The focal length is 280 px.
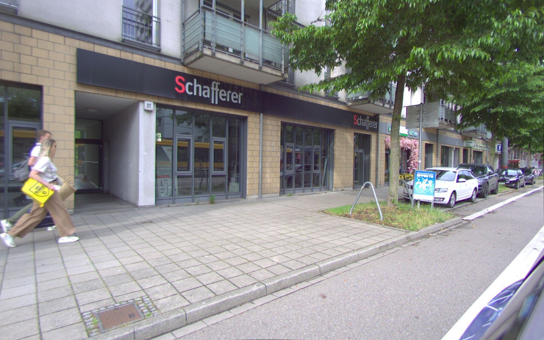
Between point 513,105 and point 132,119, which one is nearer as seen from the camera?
point 132,119

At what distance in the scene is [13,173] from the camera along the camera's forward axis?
5024 millimetres

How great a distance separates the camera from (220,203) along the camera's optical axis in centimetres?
931

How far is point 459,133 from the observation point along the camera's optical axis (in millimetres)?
25803

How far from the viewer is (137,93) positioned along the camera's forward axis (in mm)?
7819

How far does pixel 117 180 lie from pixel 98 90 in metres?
3.74

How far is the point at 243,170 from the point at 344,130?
245 inches

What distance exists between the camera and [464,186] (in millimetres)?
11218

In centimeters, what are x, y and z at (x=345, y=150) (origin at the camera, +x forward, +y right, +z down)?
(1429, 391, -79)

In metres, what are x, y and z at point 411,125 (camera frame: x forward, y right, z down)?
(9.30, 4.74, -1.31)

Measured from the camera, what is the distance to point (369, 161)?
636 inches

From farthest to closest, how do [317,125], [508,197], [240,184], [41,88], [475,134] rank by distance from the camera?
[475,134]
[508,197]
[317,125]
[240,184]
[41,88]

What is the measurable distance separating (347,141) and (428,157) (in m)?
11.8

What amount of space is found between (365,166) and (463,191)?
18.2 feet

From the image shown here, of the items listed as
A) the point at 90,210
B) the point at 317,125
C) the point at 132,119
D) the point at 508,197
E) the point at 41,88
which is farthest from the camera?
the point at 508,197

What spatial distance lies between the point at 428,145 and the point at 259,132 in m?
17.7

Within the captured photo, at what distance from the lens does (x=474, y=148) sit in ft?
95.1

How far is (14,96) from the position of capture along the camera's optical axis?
7.76 meters

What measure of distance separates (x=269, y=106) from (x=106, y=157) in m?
7.16

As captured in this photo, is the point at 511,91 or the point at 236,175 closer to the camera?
the point at 236,175

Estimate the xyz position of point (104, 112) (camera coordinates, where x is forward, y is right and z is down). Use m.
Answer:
(9.98, -5.83, -1.87)

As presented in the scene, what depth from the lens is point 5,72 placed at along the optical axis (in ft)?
19.9

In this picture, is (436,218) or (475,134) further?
(475,134)
